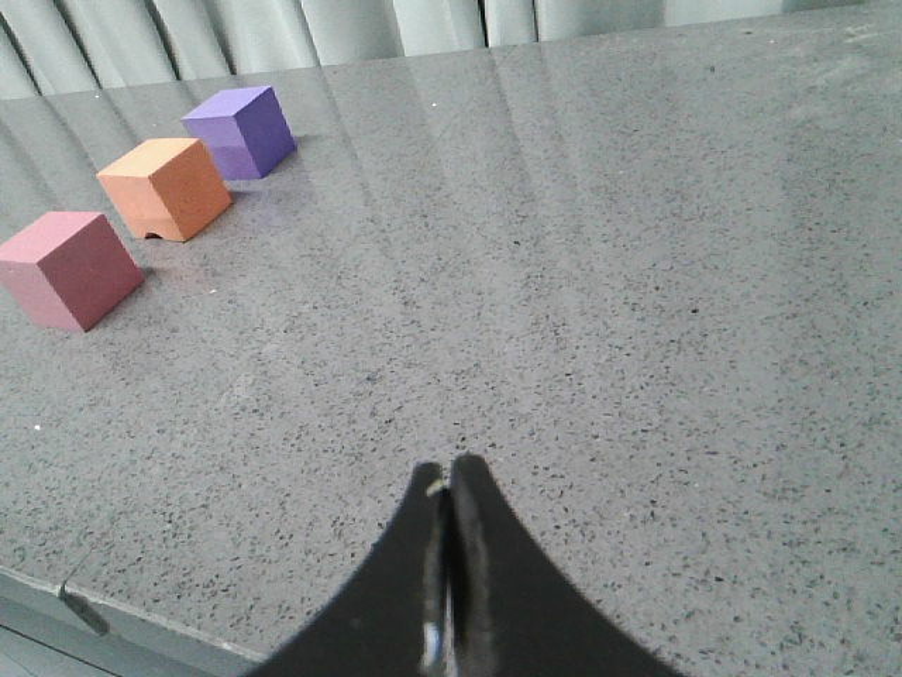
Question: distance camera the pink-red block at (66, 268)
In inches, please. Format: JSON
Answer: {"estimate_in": 17.8}

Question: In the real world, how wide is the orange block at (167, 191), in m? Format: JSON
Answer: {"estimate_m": 0.081}

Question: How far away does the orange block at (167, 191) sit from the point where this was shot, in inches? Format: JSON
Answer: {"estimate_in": 20.5}

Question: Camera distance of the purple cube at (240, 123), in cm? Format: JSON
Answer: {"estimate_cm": 57.5}

